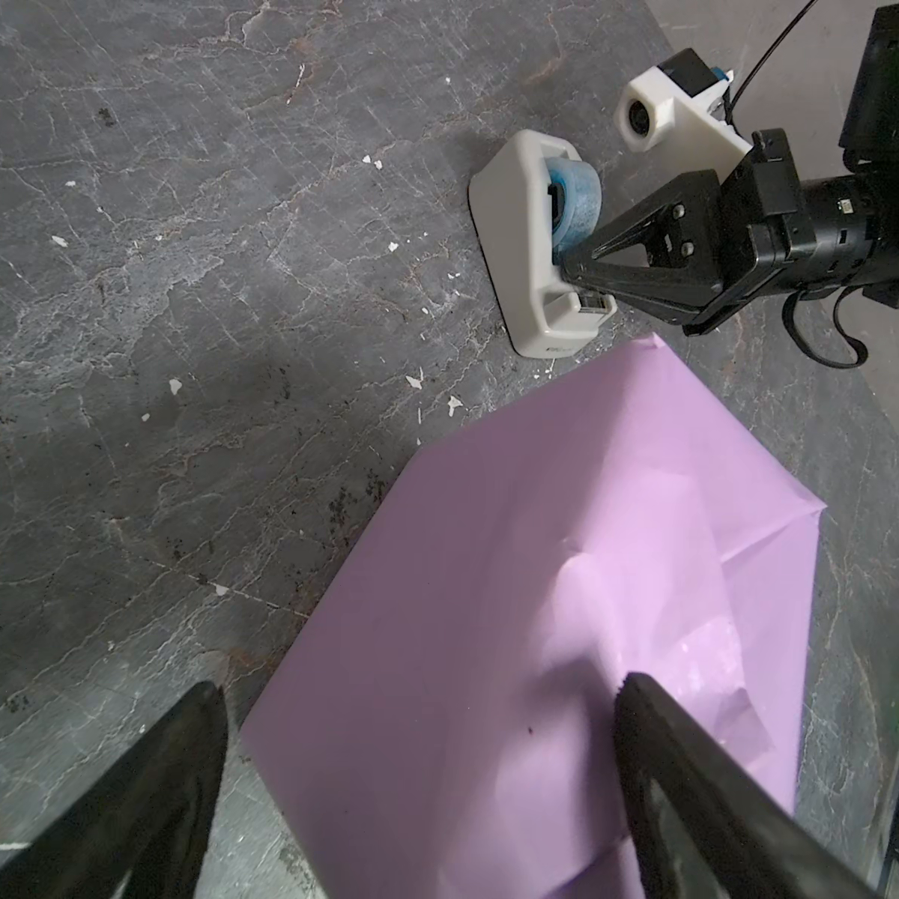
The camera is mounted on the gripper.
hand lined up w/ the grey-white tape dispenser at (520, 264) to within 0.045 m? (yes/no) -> No.
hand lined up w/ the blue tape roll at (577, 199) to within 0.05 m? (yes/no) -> No.
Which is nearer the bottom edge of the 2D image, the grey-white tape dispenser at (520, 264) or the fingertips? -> The fingertips.
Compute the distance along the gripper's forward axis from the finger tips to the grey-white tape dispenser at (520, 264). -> About 23.5 cm.
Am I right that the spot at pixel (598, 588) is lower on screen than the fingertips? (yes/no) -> No.
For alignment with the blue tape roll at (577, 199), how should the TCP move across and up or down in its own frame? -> Right 9.0 cm, then up 6.8 cm.
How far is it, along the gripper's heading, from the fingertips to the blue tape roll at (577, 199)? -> About 23.5 cm.
